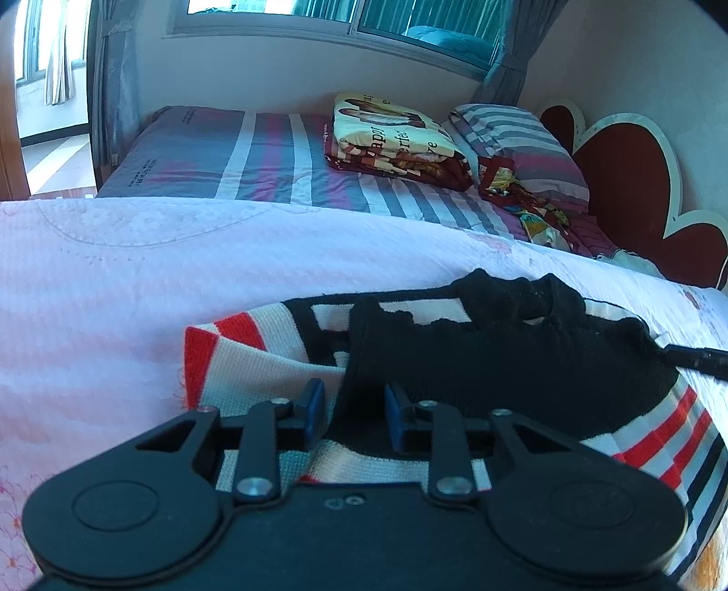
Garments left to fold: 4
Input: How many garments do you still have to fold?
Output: 4 garments
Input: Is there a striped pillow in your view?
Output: Yes, there is.
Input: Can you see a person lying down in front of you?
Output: No, nobody is there.
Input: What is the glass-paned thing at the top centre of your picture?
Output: It is a window.
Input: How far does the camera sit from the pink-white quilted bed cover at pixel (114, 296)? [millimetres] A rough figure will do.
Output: 171 millimeters, roughly.
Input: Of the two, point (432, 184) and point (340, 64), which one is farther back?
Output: I think point (340, 64).
